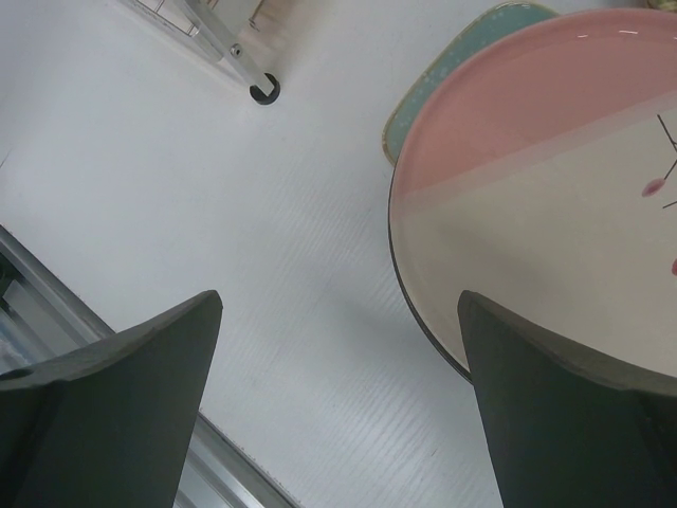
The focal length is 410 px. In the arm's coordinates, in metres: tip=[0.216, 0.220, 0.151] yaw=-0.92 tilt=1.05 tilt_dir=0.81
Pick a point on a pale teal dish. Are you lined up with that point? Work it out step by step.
Pale teal dish: pixel (506, 18)
Spot straight below the gripper: (392, 314)
Gap right in the image: about 0.079 m
Gap up in the image: about 0.181 m
Image right, in the arm's axes = (cos(yaw), sin(yaw)) = (cos(-0.92), sin(-0.92)) = (0.606, -0.796)
Image up, in the arm's axes = (-sin(yaw), cos(yaw)) = (0.796, 0.606)
Move = gap right * image right + gap up * image up = 0.079 * (0.606, -0.796) + 0.181 * (0.796, 0.606) = (0.192, 0.047) m
Target = tip + move = (0.216, 0.220) + (0.192, 0.047) = (0.408, 0.267) m
Distance to move = sqrt(0.192^2 + 0.047^2) = 0.198 m
Lined up (within 0.02 m)? 0.198 >= 0.02, so no
